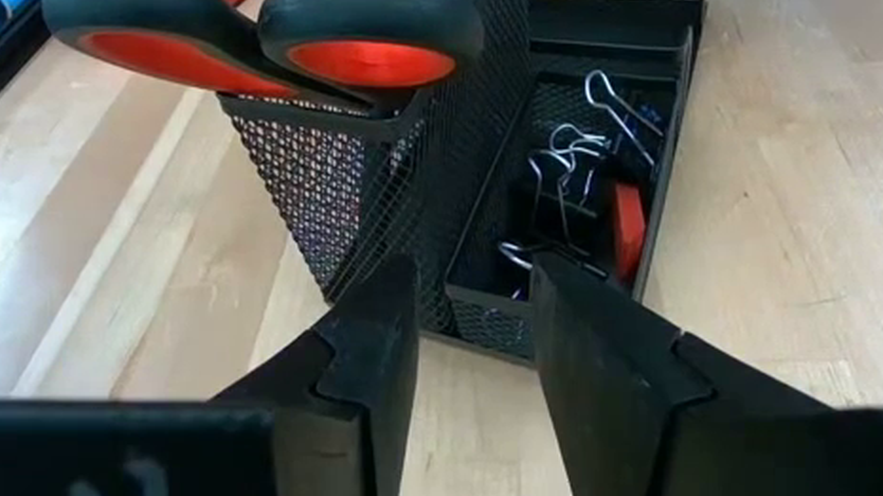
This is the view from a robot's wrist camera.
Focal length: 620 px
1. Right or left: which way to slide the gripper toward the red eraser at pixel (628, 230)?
right
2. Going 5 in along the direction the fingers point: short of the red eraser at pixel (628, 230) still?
no
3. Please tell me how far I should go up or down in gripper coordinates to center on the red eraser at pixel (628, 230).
1.1 in down
